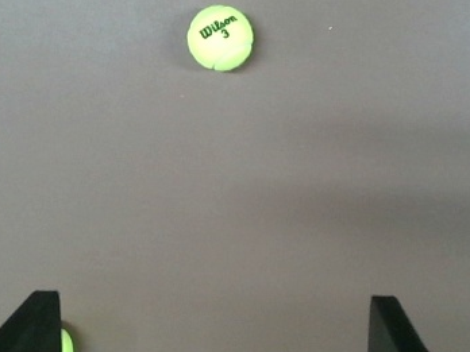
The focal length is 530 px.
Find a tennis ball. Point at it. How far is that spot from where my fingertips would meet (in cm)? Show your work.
Where the fingertips would meet: pixel (215, 324), depth ≈ 16.4 cm
Tennis ball: pixel (219, 39), depth ≈ 52.7 cm
Ahead = object depth − fingertip depth = 52.7 − 16.4 = 36.3 cm
Right of the fingertips ≈ -1.9 cm
Down from the fingertips ≈ -15.0 cm
Total distance = √(ahead² + right² + down²) = √(36.3² + (-1.9)² + (-15.0)²) = 39.3 cm
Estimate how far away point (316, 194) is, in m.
0.61
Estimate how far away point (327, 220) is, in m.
0.62
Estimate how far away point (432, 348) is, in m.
0.64
